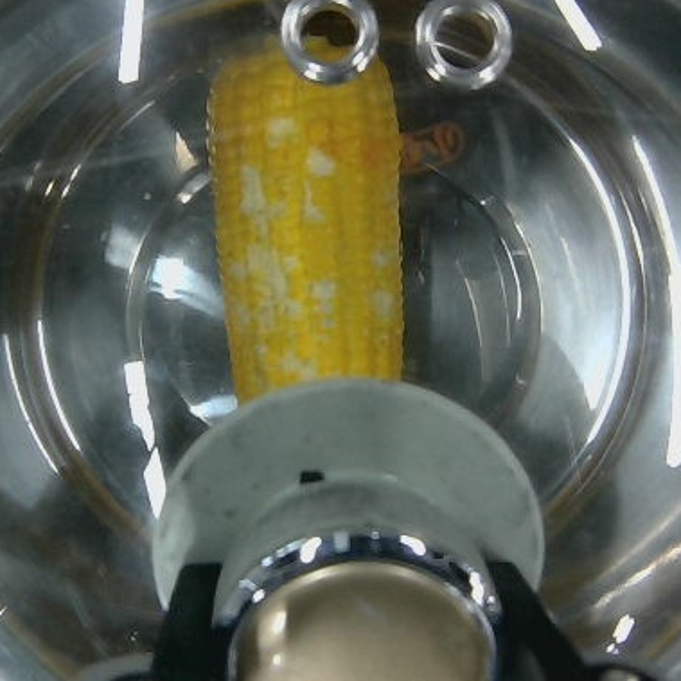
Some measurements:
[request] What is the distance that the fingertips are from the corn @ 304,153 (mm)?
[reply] Around 104 millimetres.
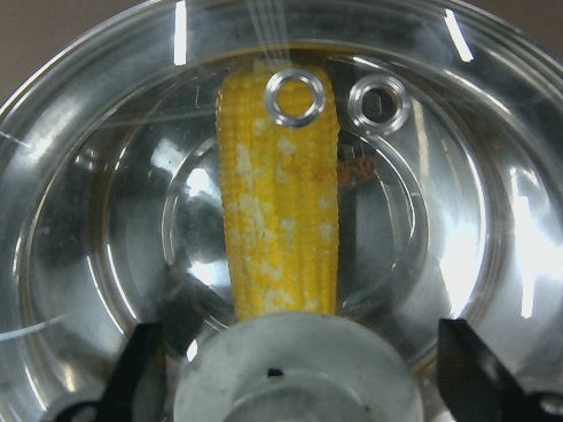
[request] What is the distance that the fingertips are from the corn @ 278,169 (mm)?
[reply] Around 67 millimetres.
